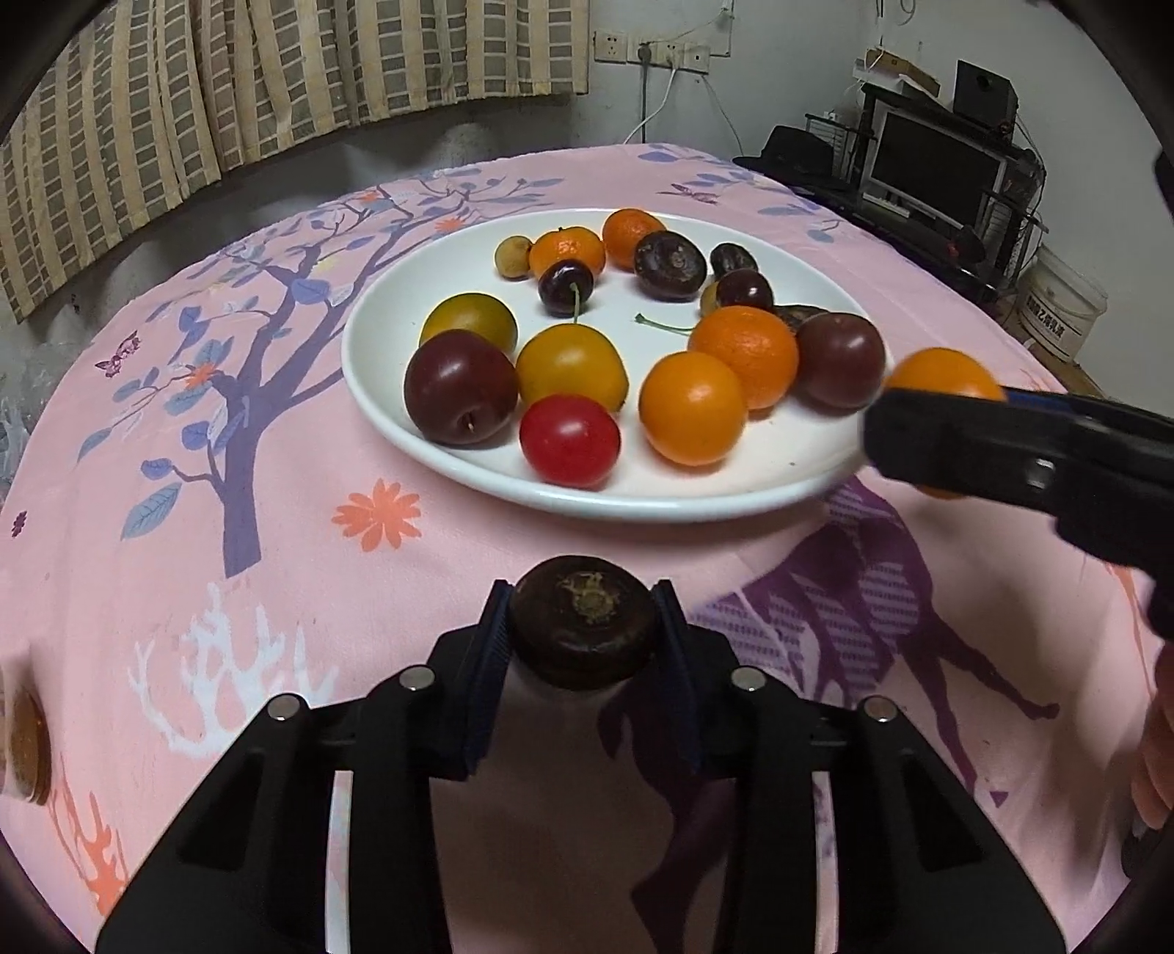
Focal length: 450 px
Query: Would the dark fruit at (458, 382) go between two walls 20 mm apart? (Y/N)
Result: N
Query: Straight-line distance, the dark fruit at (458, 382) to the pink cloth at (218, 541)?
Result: 122 mm
